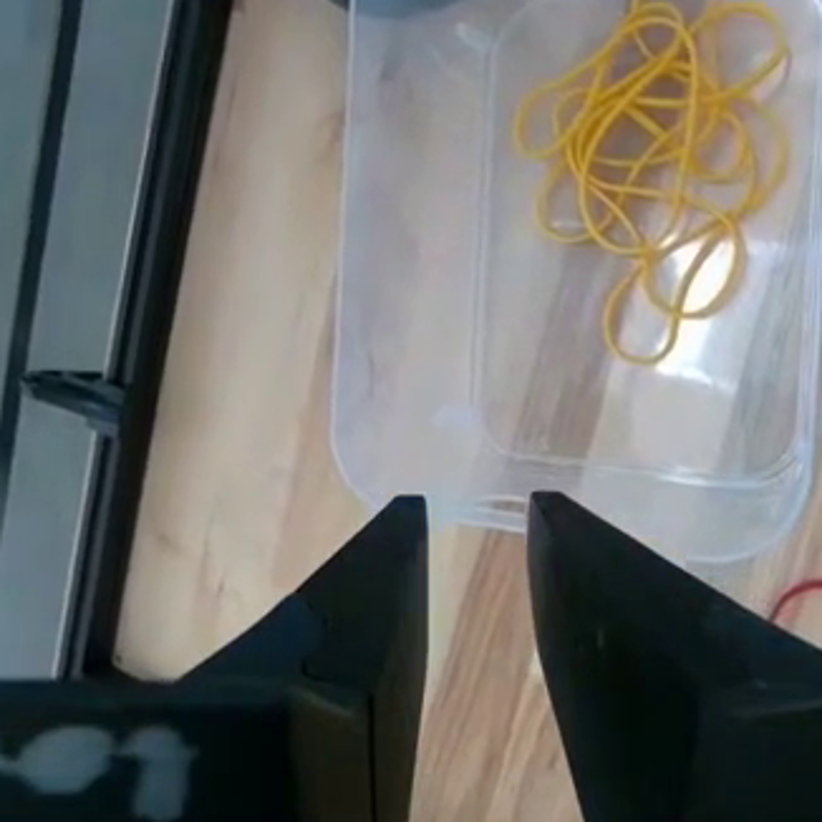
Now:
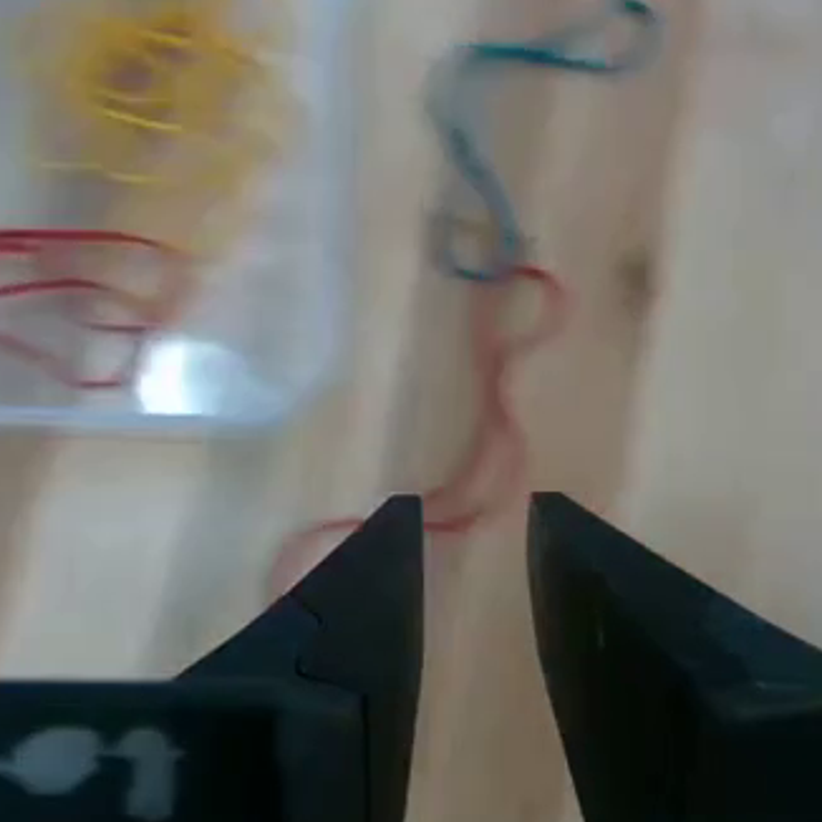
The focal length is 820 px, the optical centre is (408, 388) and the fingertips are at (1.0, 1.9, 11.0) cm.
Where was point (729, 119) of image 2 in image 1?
out of view
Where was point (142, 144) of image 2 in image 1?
[636, 211]
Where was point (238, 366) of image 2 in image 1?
[726, 425]
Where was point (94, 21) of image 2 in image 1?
[592, 94]
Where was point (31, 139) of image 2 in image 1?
[539, 226]
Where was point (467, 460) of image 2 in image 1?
out of view
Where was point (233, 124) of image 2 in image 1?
[723, 176]
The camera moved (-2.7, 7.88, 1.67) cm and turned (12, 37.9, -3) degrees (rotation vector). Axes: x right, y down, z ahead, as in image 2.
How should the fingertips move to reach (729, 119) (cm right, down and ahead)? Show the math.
In image 1: out of view, so can't triangulate
Depth by eye ≈ 29.3 cm
Right of the camera ≈ 11.6 cm
Down from the camera ≈ -9.7 cm
From the fingertips = (right, down, depth) - fingertips = (11.6, -9.7, 29.3) - (1.0, 1.9, 11.0) = (10.6, -11.6, 18.3) cm
Is that point where the fingertips would close? no
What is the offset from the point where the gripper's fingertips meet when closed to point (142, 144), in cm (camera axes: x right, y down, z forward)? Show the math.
In image 1: (636, 211)
Lens distortion: small
Without the rotation = (636, 211) rotated by (-12, -37.9, 3) degrees = (75, 386)
Parallax in y = 386 - 144 = 242 px
Pixels from centre = 386 - 388 = -2 px
Depth = (focal length * move down - pixels from centre * move ahead) / parallax = (820 * 7.88 - (-2) * 1.67) / 242 = (6461.6 - (-3.34)) / 242 = 6464.94 / 242 = 26.7 cm
Right of the camera = (x - centre x) * depth / focal length = (142 - 408) * 26.7 / 820 = -8.7 cm
Down from the camera = (y - centre y) * depth / focal length = (144 - 388) * 26.7 / 820 = -7.9 cm
From the fingertips = (right, down, depth) - fingertips = (-8.7, -7.9, 26.7) - (1.0, 1.9, 11.0) = (-9.7, -9.8, 15.7) cm
Is that point where the fingertips would close? no
